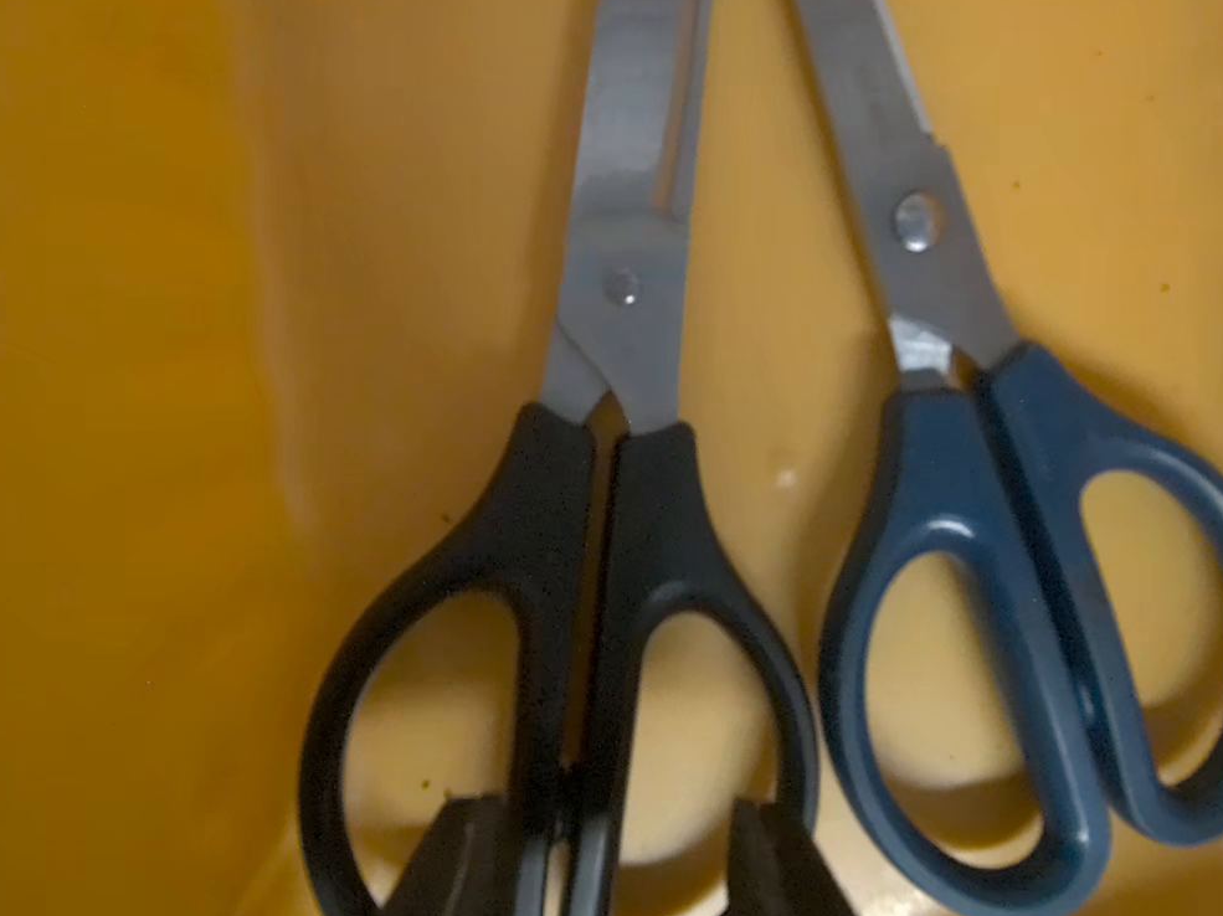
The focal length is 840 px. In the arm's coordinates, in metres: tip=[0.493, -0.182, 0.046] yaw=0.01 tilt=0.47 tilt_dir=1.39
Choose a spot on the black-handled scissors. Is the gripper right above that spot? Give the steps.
Black-handled scissors: at (628, 281)
Spot straight below the gripper: (604, 774)
Error right in the picture ≈ 0.005 m
Error up in the picture ≈ 0.061 m
Picture right, in the arm's axes = (cos(yaw), sin(yaw)) = (cos(0.01), sin(0.01)) = (1.000, 0.010)
Picture up, in the arm's axes = (-sin(yaw), cos(yaw)) = (-0.010, 1.000)
Move = error right × picture right + error up × picture up = 0.005 × (1.000, 0.010) + 0.061 × (-0.010, 1.000) = (0.004, 0.061) m
New position = tip + move = (0.493, -0.182) + (0.004, 0.061) = (0.497, -0.121) m
Distance to move = √(0.004² + 0.061²) = 0.061 m
Lined up (within 0.02 m)? 0.061 ≥ 0.02, so no
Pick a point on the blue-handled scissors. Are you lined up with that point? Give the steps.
Blue-handled scissors: at (914, 227)
Spot straight below the gripper: (604, 774)
Error right in the picture ≈ 0.045 m
Error up in the picture ≈ 0.068 m
Picture right, in the arm's axes = (cos(yaw), sin(yaw)) = (cos(0.01), sin(0.01)) = (1.000, 0.010)
Picture up, in the arm's axes = (-sin(yaw), cos(yaw)) = (-0.010, 1.000)
Move = error right × picture right + error up × picture up = 0.045 × (1.000, 0.010) + 0.068 × (-0.010, 1.000) = (0.044, 0.068) m
New position = tip + move = (0.493, -0.182) + (0.044, 0.068) = (0.537, -0.114) m
Distance to move = √(0.044² + 0.068²) = 0.081 m
Lined up (within 0.02 m)? 0.081 ≥ 0.02, so no
